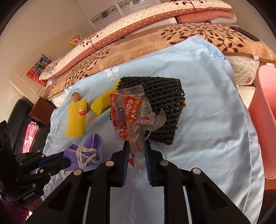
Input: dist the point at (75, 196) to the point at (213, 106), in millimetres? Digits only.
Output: 178
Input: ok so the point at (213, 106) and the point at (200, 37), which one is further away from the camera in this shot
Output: point at (200, 37)
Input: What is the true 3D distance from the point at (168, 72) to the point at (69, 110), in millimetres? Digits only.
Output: 229
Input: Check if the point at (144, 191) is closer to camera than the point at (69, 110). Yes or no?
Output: yes
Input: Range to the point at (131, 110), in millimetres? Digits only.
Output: 100
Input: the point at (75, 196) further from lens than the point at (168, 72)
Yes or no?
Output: no
